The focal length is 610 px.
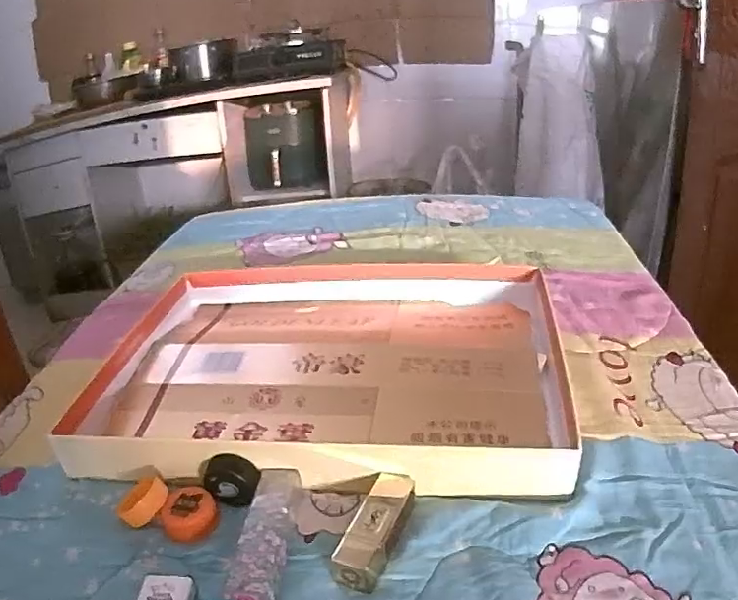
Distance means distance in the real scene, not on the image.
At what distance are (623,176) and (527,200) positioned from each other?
1100mm

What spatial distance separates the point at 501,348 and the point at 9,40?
8.841 ft

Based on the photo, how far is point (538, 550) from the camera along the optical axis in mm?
255

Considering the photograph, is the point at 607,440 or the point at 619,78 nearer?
the point at 607,440

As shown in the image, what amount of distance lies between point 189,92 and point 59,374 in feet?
4.95

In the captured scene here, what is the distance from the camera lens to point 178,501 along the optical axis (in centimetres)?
29.2

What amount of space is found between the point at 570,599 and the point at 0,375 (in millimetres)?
431

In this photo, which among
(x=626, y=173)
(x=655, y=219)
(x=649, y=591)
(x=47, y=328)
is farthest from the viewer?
(x=47, y=328)

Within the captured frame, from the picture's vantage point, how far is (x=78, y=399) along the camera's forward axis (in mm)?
354

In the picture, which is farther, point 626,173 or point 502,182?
point 502,182

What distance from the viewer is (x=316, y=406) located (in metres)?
0.37

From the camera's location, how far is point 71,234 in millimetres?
2036

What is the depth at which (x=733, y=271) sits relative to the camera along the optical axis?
894mm

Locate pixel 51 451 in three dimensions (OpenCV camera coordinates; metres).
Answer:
(-0.211, 0.089, 0.355)

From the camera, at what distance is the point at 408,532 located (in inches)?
10.76

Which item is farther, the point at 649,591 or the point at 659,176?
the point at 659,176

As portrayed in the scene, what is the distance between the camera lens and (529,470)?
10.97 inches

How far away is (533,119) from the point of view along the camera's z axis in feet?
5.06

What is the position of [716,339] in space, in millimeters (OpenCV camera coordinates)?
(609, 39, 951)

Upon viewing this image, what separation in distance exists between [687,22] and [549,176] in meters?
0.61

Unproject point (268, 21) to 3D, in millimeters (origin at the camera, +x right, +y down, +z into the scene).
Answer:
(-373, -1069, 2106)

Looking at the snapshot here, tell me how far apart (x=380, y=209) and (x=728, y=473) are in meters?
0.53

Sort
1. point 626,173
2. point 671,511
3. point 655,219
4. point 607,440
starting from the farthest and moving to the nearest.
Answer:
point 626,173, point 655,219, point 607,440, point 671,511
